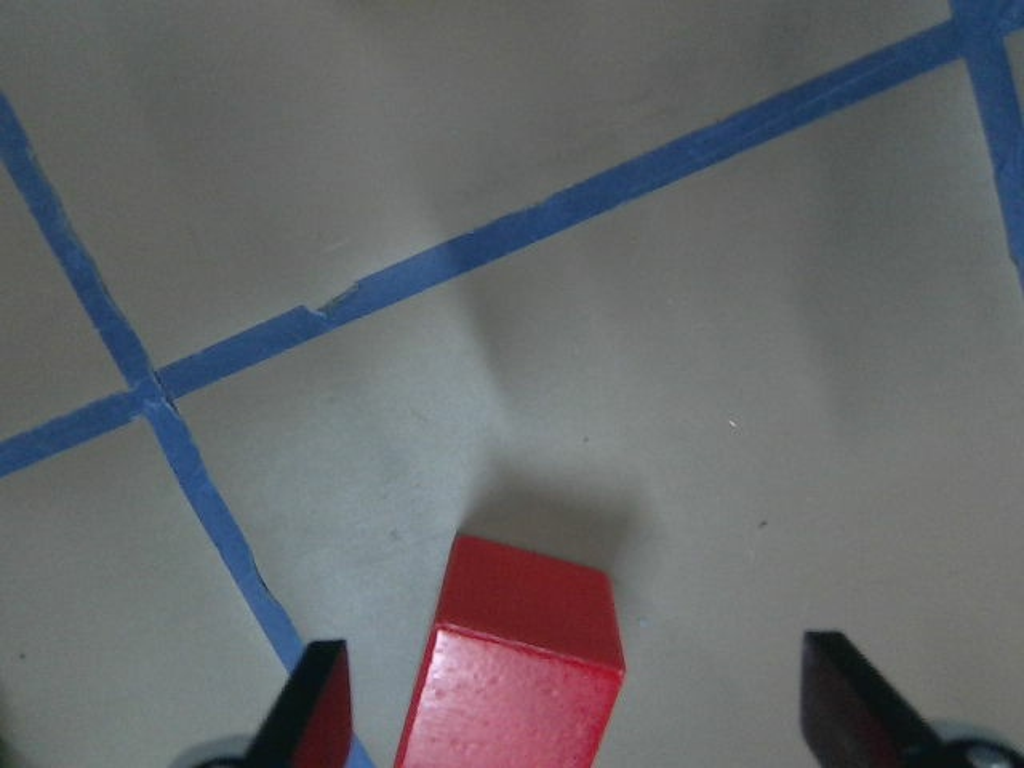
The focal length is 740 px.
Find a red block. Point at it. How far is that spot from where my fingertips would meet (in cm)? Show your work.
Where the fingertips would meet: at (570, 652), depth ≈ 16.0 cm
Red block: at (524, 668), depth ≈ 18.6 cm
Ahead = object depth - fingertip depth = 18.6 - 16.0 = 2.6 cm
Right of the fingertips ≈ -1.0 cm
Down from the fingertips ≈ 1.3 cm
Straight-line distance = sqrt(ahead^2 + right^2 + down^2) = sqrt(2.6^2 + (-1.0)^2 + 1.3^2) = 3.1 cm
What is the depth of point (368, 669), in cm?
24.3
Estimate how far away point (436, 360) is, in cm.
21.5
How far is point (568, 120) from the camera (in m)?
0.197
